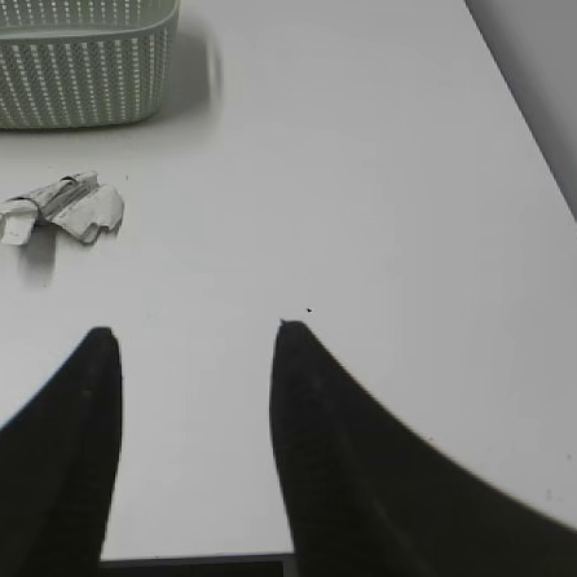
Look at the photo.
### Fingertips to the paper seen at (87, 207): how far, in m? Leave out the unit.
0.331

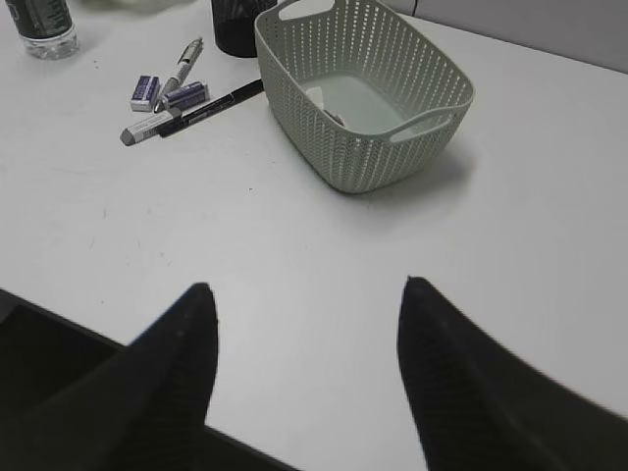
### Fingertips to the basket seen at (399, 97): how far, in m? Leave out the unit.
0.449

